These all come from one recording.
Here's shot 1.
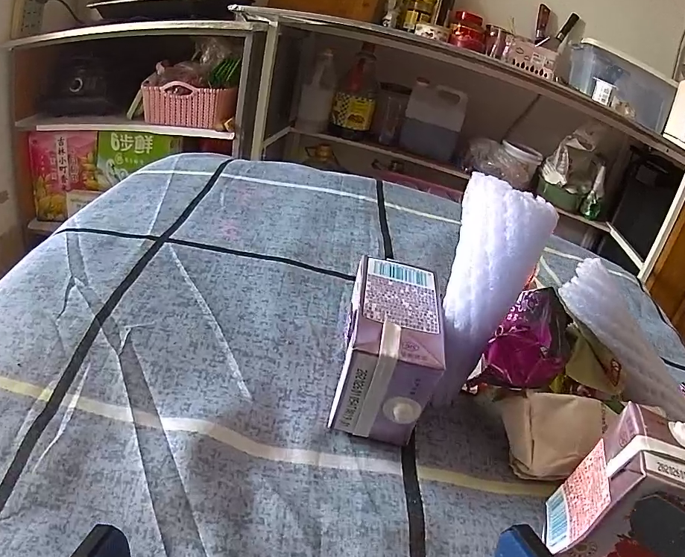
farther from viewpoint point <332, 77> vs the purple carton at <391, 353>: point <332, 77>
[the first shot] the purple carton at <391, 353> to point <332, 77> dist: 118.6 cm
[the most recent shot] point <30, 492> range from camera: 12.9 cm
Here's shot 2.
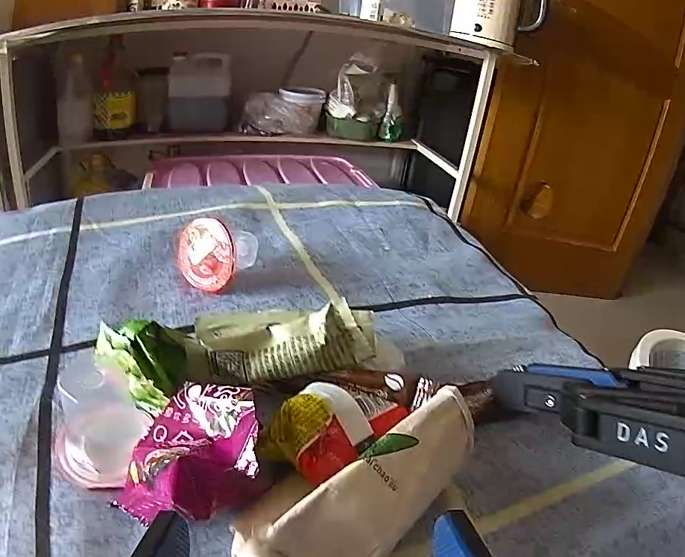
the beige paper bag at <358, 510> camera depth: 12.4 cm
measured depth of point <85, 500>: 14.4 cm
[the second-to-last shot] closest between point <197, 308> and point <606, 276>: point <606, 276>
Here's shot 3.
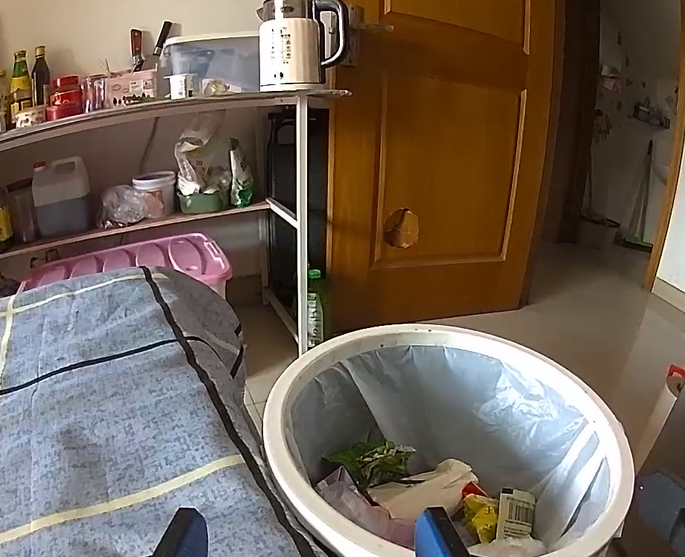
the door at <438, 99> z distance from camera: 126.9 cm
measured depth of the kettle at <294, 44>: 92.2 cm
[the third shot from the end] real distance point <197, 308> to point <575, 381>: 20.0 cm
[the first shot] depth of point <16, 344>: 19.1 cm
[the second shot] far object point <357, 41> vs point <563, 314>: point <563, 314>
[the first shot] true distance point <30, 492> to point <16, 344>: 9.3 cm
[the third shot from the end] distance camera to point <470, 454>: 19.9 cm
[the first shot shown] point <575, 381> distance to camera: 19.2 cm
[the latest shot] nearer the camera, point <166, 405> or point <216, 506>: point <216, 506>
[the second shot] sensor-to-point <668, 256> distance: 240.5 cm
